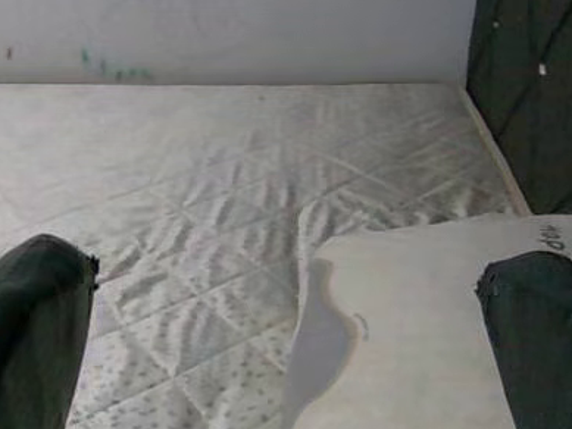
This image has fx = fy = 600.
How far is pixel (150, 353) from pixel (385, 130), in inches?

25.6 inches

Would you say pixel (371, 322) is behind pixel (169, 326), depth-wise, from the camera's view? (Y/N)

N

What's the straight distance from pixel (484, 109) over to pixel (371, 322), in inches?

30.4 inches

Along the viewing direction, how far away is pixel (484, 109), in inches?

44.1 inches

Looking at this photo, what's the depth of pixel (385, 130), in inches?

43.6 inches

